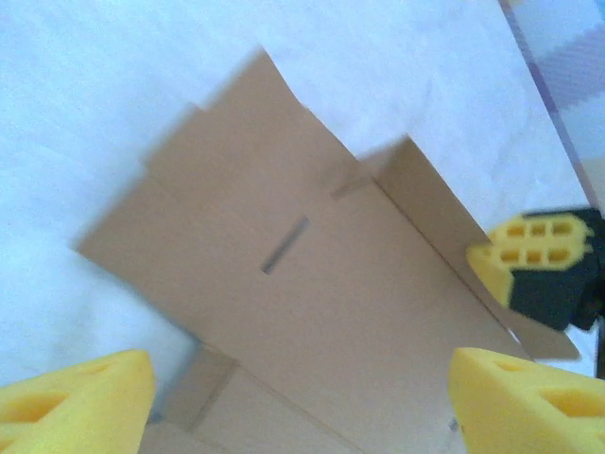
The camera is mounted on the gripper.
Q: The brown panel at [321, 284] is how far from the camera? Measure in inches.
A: 8.9 inches
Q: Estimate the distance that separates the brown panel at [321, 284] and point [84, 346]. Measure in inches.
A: 5.1 inches
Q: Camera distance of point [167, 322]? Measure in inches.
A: 8.0 inches
